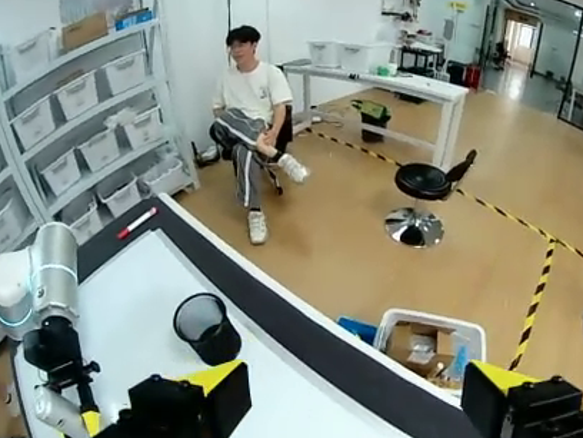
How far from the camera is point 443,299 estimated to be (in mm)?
1350

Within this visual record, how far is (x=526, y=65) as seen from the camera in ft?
12.494

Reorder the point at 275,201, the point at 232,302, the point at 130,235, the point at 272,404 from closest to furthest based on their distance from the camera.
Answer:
the point at 272,404 < the point at 232,302 < the point at 130,235 < the point at 275,201

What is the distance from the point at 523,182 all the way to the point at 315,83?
2580 mm

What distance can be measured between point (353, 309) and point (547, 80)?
5788 millimetres

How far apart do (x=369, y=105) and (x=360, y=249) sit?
1.594 metres

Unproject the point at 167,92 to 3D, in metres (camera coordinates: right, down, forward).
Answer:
(-0.926, -0.921, 1.927)

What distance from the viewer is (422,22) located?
4.135 m

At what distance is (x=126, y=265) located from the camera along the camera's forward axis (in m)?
0.670

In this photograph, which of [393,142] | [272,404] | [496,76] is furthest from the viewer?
[496,76]

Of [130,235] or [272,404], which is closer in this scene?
[272,404]

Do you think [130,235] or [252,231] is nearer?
[130,235]

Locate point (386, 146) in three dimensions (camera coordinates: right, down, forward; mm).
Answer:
(872, -701, 2700)

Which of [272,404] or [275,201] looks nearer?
[272,404]

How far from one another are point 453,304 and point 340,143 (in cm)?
190.4

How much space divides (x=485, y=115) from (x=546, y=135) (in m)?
0.994

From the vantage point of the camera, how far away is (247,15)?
238.6 centimetres

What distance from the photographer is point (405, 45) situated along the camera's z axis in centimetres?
366.2

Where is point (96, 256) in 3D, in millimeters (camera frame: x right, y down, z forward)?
(-559, 83, 717)

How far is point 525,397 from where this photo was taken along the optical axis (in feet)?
0.173

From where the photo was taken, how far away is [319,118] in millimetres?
3309

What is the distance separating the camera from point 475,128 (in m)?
3.075

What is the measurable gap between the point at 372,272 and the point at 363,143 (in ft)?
5.227
